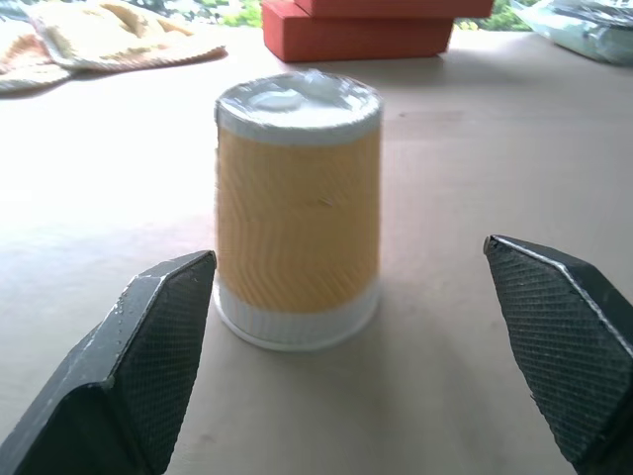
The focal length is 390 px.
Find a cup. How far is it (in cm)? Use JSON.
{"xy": [296, 208], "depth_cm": 12.3}
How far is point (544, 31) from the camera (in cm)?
58.0
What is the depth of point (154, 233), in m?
0.201
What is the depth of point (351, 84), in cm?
14.9
